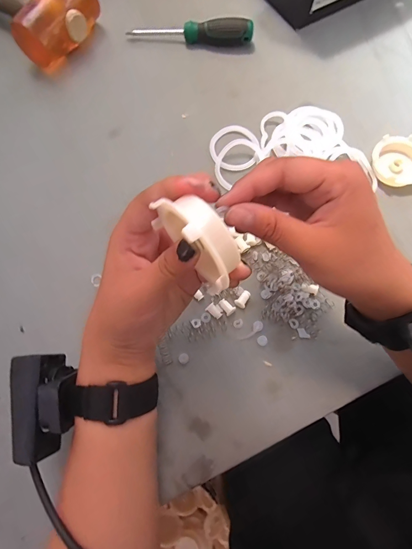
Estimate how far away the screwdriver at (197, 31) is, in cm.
40.1
